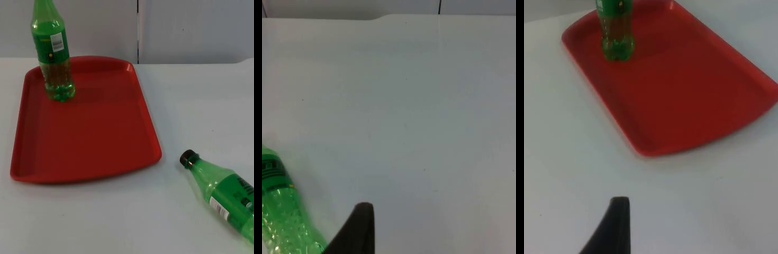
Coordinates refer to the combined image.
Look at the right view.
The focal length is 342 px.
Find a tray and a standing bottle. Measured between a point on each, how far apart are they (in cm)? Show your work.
Tray: pixel (693, 96), depth ≈ 55.9 cm
Standing bottle: pixel (616, 25), depth ≈ 57.0 cm
Gap across the image ≈ 17.4 cm
Depth gap = 57.0 - 55.9 = 1.1 cm
Distance = √(gap across the image² + depth gap²) = √(17.4² + 1.1²) = 17.4 cm
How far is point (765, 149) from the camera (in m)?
0.487
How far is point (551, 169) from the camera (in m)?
0.484
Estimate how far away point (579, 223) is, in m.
0.428
